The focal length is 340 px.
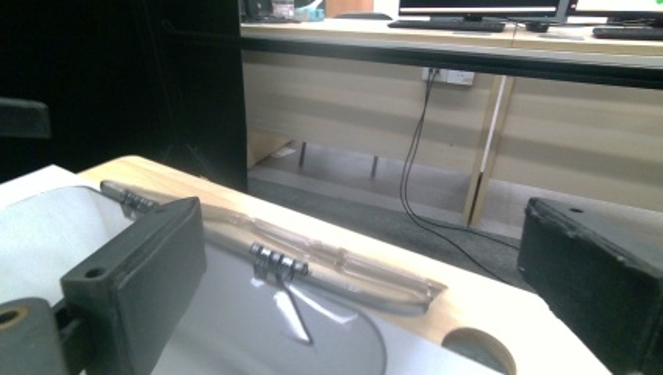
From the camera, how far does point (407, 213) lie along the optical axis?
1525 mm

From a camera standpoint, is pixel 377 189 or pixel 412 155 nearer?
pixel 412 155

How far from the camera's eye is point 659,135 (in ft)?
3.26

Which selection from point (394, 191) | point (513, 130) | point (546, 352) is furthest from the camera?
point (394, 191)

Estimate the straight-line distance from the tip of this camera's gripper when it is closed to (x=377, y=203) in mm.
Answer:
1501

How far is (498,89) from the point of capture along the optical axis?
112.7cm

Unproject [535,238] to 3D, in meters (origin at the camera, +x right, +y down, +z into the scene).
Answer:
(0.051, 0.013, 0.084)

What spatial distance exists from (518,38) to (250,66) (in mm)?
1083

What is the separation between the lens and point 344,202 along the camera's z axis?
161.5 centimetres

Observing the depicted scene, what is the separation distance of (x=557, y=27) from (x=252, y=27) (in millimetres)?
1124

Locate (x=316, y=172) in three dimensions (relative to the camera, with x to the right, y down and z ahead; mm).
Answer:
(-79, -77, 1868)

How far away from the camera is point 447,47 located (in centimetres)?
86.1

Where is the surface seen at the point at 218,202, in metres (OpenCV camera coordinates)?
(-0.138, 0.019, 0.415)

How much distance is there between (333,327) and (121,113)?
1354mm

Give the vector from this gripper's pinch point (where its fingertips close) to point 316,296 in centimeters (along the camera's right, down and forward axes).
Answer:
(-2.0, 7.7, 14.6)

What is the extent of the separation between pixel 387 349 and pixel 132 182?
16.29 inches

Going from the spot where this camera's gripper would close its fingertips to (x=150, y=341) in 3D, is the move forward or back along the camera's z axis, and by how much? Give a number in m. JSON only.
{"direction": "back", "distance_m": 0.046}

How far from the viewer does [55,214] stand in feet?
0.71

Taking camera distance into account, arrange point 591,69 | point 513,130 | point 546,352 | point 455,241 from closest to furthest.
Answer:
point 546,352
point 591,69
point 513,130
point 455,241

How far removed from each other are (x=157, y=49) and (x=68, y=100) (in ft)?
1.13

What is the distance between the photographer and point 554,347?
0.24 metres

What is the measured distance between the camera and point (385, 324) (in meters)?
0.24

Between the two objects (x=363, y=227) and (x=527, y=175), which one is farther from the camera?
(x=363, y=227)

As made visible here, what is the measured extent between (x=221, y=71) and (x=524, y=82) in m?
1.02

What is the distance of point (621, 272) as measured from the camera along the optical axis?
6.3cm

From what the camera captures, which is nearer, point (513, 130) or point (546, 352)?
point (546, 352)

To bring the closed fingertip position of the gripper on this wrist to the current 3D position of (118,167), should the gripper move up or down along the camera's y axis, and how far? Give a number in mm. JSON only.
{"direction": "up", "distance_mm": 35}
